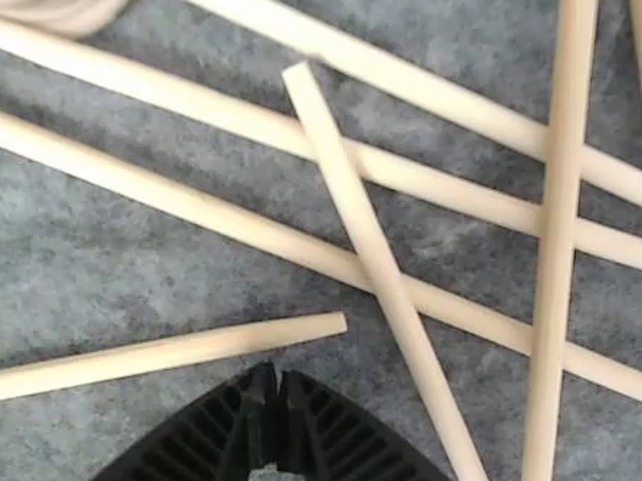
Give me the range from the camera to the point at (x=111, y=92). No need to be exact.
12 cm
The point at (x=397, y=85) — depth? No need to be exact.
12 cm
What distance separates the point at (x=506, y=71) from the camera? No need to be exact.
13 cm
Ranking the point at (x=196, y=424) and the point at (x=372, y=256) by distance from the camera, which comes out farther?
the point at (x=372, y=256)
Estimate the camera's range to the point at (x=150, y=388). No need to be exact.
13 cm
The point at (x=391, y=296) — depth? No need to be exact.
13 cm
